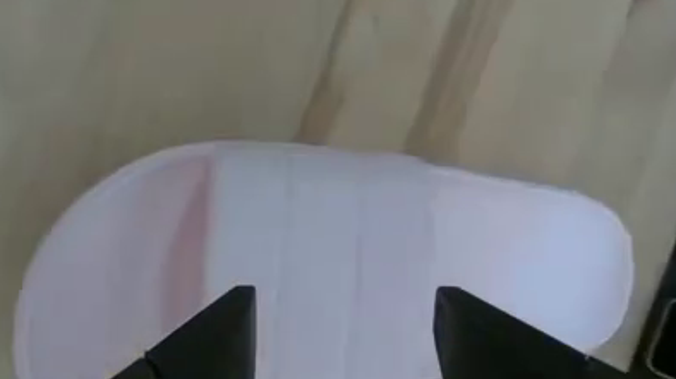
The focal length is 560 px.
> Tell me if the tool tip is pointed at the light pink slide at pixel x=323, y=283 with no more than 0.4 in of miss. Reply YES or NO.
NO.
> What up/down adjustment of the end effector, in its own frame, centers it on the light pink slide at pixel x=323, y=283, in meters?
Move 0.022 m down.
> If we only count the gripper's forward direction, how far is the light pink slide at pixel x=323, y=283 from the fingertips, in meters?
Roughly 0.059 m ahead of the tips.
